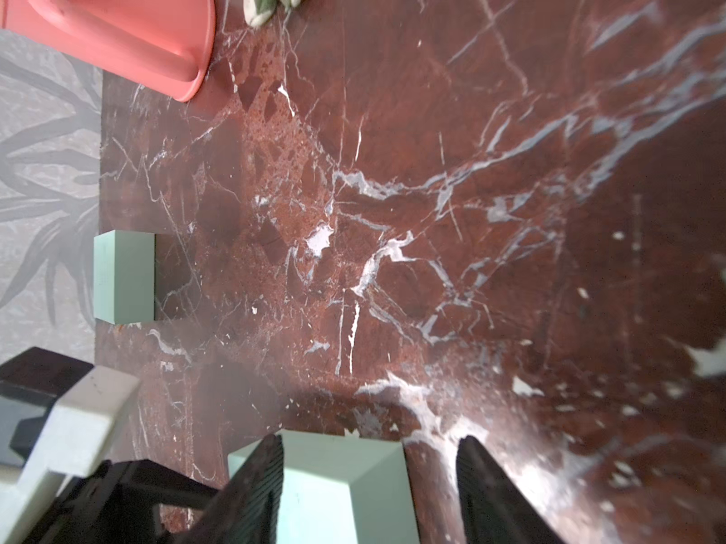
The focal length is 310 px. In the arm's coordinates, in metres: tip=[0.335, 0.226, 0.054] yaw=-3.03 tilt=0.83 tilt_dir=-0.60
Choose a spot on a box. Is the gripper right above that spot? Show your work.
Box: at (342, 480)
Spot straight below the gripper: (436, 405)
Gap right in the image ~ -0.020 m
Gap up in the image ~ -0.020 m
Image right, in the arm's axes = (cos(yaw), sin(yaw)) = (cos(-3.03), sin(-3.03)) = (-0.994, -0.111)
Image up, in the arm's axes = (-sin(yaw), cos(yaw)) = (0.111, -0.994)
Move = gap right * image right + gap up * image up = -0.020 * (-0.994, -0.111) + (-0.020) * (0.111, -0.994) = (0.018, 0.022) m
New position = tip + move = (0.335, 0.226) + (0.018, 0.022) = (0.353, 0.248) m
Length of the move = sqrt(0.018**2 + 0.022**2) = 0.028 m
Lined up (within 0.02 m)? 0.028 >= 0.02, so no
